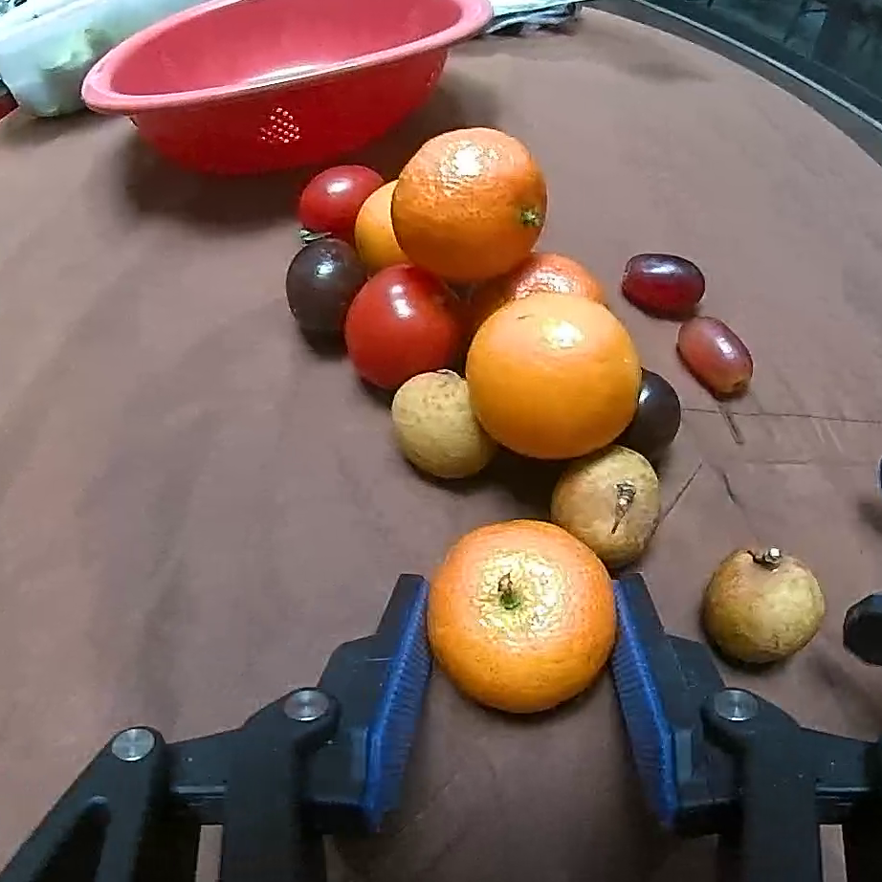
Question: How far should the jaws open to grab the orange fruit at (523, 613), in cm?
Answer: 3.6 cm

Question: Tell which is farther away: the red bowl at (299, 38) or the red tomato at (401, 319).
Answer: the red bowl

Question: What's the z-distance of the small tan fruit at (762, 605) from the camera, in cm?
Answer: 11.4 cm

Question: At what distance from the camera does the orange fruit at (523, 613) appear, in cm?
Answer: 10.4 cm

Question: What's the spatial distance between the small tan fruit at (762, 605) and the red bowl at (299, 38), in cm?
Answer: 36.1 cm

